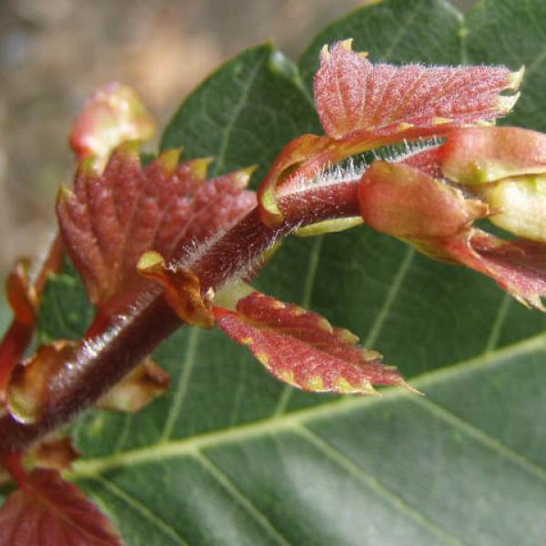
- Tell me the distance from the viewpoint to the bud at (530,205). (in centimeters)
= 8.1
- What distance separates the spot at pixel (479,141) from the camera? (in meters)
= 0.082
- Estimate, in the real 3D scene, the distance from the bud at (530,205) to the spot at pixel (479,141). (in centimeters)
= 0.5
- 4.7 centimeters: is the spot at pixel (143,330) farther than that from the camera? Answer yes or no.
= Yes.
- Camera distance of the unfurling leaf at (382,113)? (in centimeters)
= 8.6
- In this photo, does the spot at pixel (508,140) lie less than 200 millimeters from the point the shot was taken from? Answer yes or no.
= Yes.
